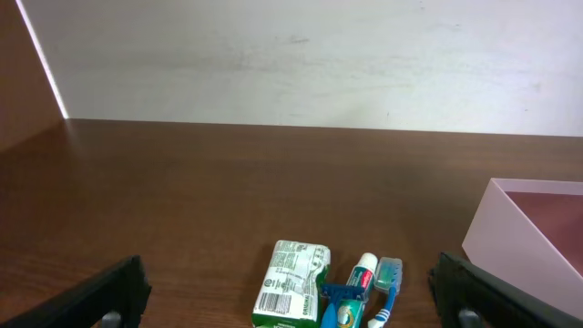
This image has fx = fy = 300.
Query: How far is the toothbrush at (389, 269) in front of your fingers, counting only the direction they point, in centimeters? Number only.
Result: 14.3
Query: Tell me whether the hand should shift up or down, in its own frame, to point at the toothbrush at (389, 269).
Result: down
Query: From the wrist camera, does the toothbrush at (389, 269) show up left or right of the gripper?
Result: right
